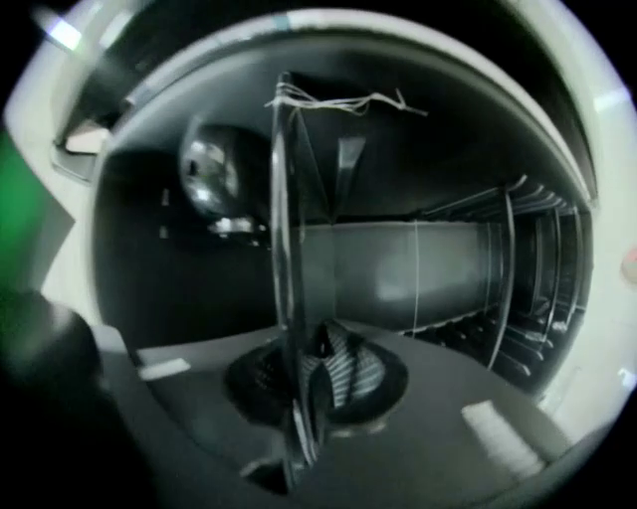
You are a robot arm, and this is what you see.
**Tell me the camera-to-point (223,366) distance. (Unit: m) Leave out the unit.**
0.046

